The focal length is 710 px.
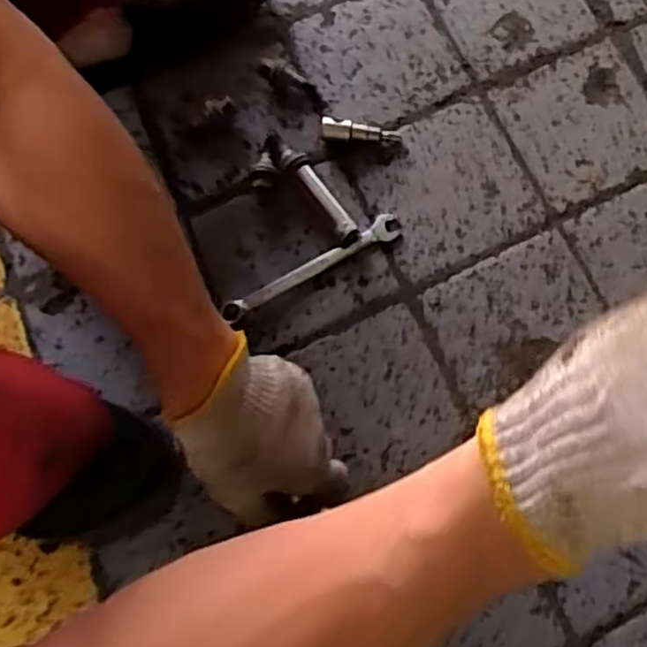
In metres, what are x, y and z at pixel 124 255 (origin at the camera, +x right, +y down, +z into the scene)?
(-0.113, -0.044, 0.448)

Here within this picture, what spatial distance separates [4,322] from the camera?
27.20 inches

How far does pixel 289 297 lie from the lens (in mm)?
657

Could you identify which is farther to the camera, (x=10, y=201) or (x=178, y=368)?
(x=178, y=368)

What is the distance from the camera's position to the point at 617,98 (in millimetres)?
639

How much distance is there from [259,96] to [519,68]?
0.263 metres

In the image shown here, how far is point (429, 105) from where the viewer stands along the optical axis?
0.669m

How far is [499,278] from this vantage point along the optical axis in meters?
0.629

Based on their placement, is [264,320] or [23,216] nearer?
[23,216]

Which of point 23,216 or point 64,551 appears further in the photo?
point 64,551

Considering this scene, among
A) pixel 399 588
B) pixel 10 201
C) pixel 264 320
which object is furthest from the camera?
pixel 264 320

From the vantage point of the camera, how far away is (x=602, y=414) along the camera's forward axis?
0.680ft

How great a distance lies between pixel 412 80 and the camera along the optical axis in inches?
26.58

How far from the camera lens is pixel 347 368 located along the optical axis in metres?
0.640

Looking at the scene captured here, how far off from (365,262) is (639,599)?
1.167 ft

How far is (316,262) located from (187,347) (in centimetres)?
19.7

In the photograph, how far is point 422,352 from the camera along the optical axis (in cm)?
63.4

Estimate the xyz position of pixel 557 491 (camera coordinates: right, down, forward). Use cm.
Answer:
(7.4, 5.1, 22.4)

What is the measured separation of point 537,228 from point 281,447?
295 millimetres

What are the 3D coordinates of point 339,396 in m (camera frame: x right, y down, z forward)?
(0.019, 0.057, 0.635)

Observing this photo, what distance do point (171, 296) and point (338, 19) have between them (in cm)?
38.3

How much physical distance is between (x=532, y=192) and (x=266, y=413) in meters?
0.314

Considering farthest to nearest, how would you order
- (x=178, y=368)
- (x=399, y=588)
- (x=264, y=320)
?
1. (x=264, y=320)
2. (x=178, y=368)
3. (x=399, y=588)
